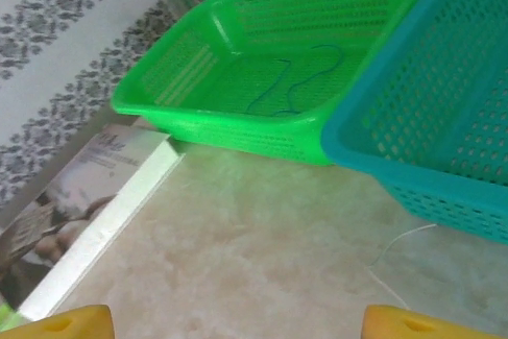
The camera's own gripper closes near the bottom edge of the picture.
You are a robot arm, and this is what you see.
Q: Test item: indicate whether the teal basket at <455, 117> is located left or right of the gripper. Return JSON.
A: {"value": "right"}
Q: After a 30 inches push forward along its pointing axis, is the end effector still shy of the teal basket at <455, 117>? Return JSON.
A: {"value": false}
